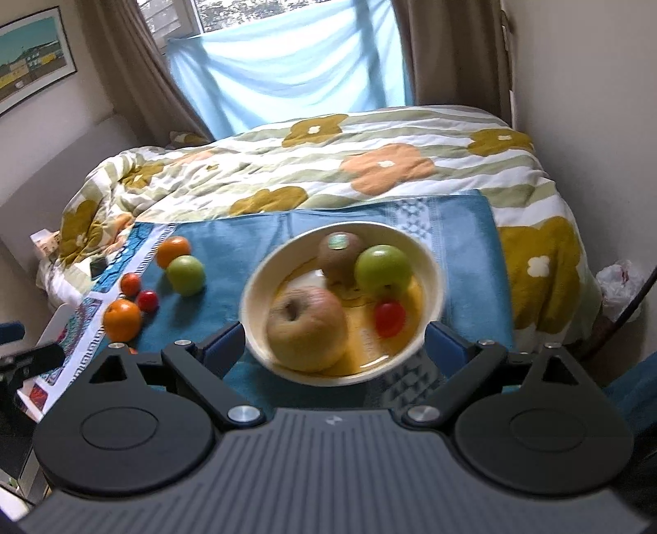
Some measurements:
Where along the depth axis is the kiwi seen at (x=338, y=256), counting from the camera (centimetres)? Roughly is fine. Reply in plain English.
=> In camera coordinates, the kiwi seen at (x=338, y=256) has a depth of 32 centimetres.
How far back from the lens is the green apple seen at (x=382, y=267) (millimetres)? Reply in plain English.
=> Relative to the camera, the green apple seen at (x=382, y=267) sits at a depth of 278 millimetres.
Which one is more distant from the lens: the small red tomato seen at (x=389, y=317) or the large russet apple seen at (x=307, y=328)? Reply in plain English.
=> Of the small red tomato seen at (x=389, y=317) and the large russet apple seen at (x=307, y=328), the more remote from the camera is the small red tomato.
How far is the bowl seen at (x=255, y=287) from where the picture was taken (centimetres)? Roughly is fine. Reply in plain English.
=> Seen from the camera, the bowl seen at (x=255, y=287) lies at a depth of 32 centimetres.
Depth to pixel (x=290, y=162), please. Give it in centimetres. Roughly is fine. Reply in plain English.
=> The estimated depth of pixel (x=290, y=162) from the camera is 104 centimetres.
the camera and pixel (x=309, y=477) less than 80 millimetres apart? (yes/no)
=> yes
